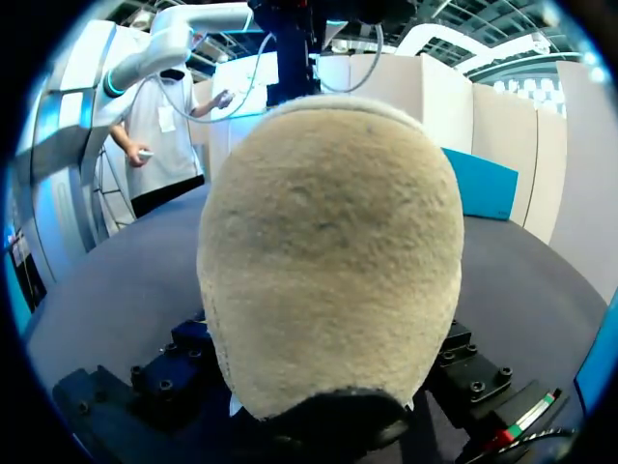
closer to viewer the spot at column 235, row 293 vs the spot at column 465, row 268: The spot at column 235, row 293.
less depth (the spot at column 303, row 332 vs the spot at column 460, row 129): The spot at column 303, row 332.
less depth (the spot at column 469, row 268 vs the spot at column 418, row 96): The spot at column 469, row 268.
